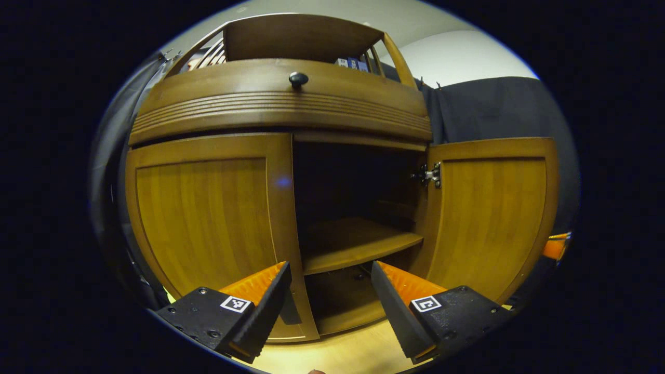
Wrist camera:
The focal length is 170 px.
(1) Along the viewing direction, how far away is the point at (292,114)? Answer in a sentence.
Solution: The camera sees the point at (292,114) at a depth of 17.1 cm.
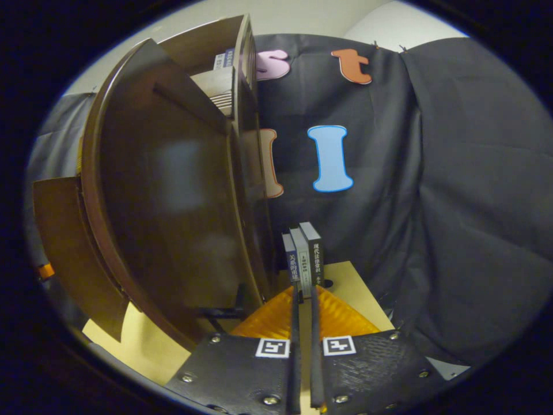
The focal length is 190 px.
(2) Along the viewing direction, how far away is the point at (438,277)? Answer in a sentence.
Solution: The camera sees the point at (438,277) at a depth of 48.0 cm.
